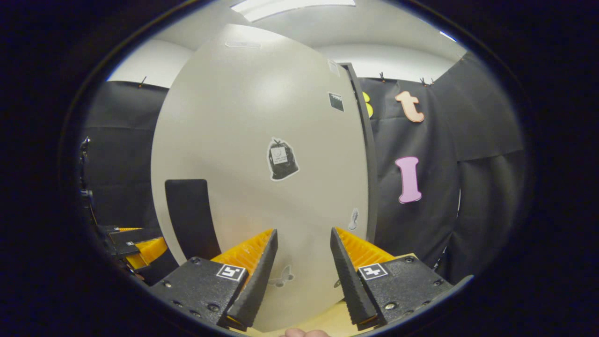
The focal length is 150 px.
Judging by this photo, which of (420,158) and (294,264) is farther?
(420,158)

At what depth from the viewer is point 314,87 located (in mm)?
227

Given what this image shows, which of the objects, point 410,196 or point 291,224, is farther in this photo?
point 410,196

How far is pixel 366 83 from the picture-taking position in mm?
825

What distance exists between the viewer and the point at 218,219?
12.0 centimetres

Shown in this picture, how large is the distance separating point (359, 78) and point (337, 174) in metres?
1.066

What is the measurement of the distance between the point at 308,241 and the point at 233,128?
194 millimetres

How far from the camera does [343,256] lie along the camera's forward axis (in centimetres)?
9.3

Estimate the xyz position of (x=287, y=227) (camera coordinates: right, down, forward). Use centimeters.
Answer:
(-1.7, 7.8, 17.4)

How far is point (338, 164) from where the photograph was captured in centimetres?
25.1

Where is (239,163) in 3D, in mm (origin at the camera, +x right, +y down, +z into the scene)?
(-61, -10, 140)

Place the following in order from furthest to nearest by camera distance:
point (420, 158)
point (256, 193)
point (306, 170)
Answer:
1. point (420, 158)
2. point (306, 170)
3. point (256, 193)

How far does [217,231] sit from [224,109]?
139 millimetres

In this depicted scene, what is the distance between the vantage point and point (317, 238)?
209 mm

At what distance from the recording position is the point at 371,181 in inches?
12.88

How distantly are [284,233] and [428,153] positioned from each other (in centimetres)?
97.1

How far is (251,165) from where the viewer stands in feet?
0.490
